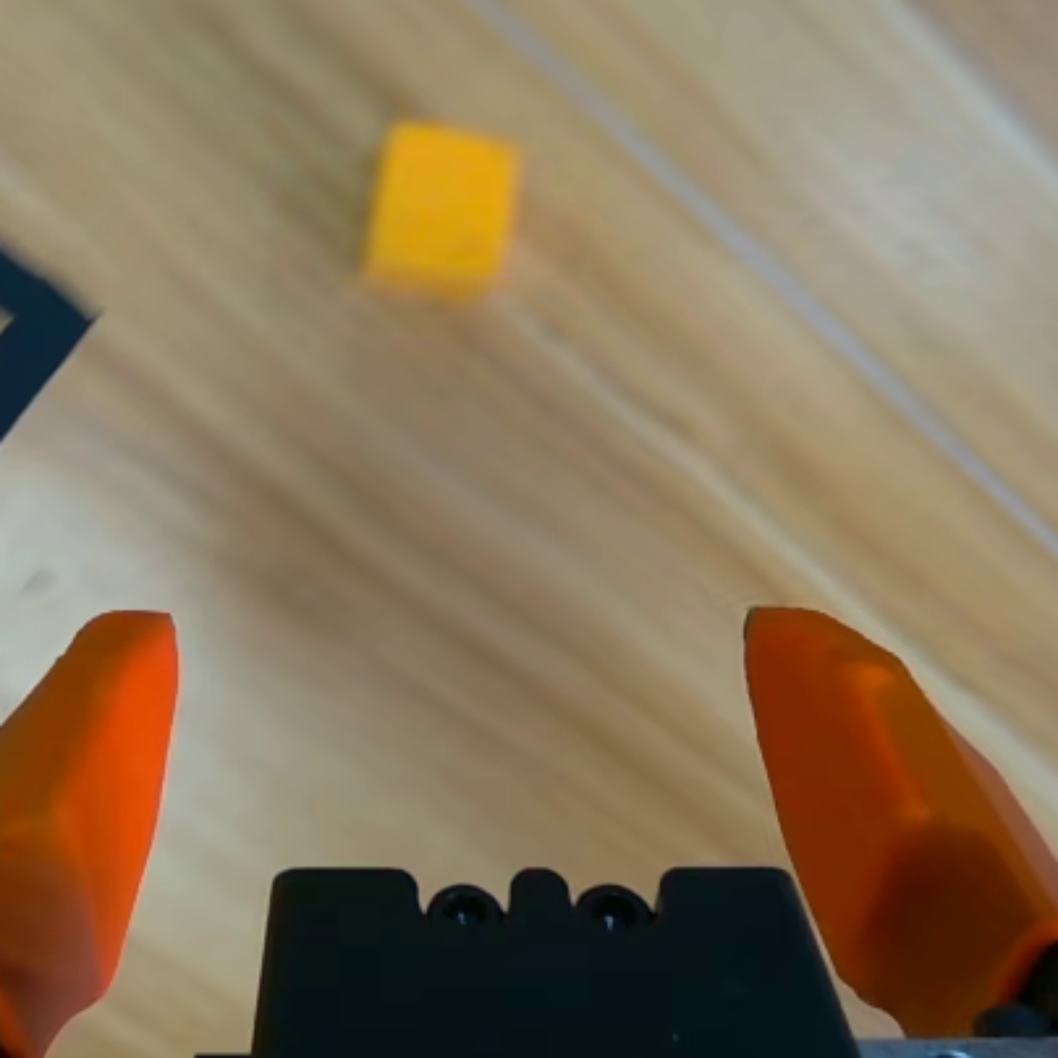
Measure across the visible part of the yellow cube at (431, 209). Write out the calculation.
Actual size ≈ 4.2 cm
Edges: (370, 199), (514, 224)
Size in the image = √((514 − 370)² + (224 − 199)²) = 146 px
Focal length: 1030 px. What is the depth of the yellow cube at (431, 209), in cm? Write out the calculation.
Distance = focal length × actual size ÷ size in the image = 1030 × 4.2 ÷ 146 = 29.6 cm
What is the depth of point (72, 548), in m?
0.324
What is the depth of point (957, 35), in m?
0.354
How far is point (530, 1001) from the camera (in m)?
0.072
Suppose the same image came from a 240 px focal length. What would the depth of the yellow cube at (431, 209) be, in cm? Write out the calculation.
Distance = focal length × actual size ÷ size in the image = 240 × 4.2 ÷ 146 = 6.9 cm
